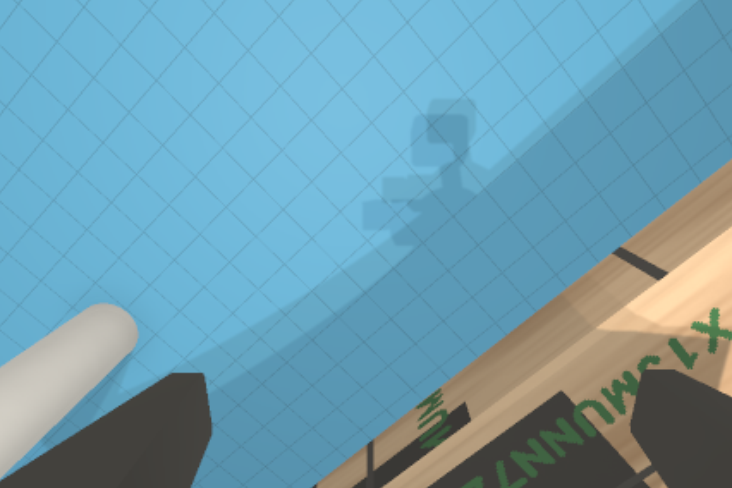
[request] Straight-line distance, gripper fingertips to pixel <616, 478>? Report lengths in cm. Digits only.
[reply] 7.2
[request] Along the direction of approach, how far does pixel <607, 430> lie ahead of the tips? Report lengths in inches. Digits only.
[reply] 0.9
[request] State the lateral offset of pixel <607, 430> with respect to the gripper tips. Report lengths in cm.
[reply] right by 5.1
